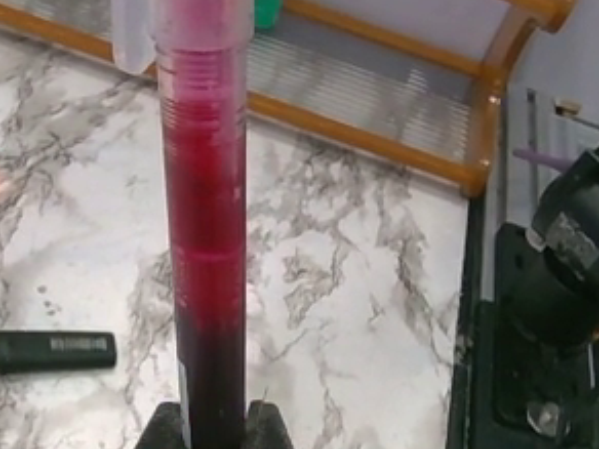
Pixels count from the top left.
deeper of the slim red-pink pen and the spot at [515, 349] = the spot at [515, 349]
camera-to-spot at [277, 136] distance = 0.680 meters
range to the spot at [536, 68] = 0.814 meters
